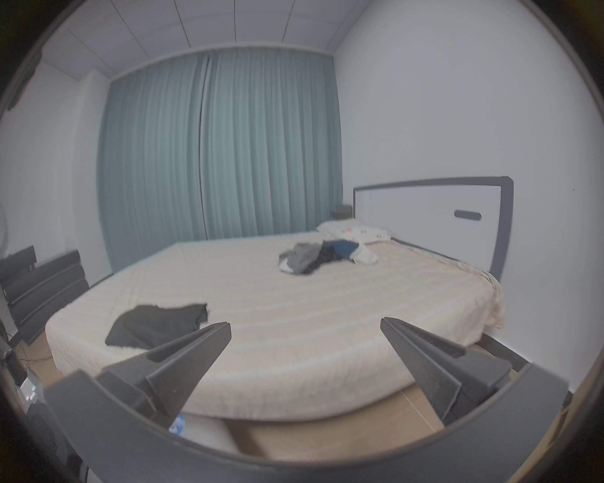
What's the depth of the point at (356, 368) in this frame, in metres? Around 0.298 metres
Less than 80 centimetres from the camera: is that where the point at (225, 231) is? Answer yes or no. No
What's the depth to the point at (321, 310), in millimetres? Around 477 millimetres
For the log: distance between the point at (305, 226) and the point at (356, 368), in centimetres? Around 175.3 centimetres
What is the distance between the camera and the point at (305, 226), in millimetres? Around 1984 millimetres
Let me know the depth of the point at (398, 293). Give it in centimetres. Around 52.3 centimetres
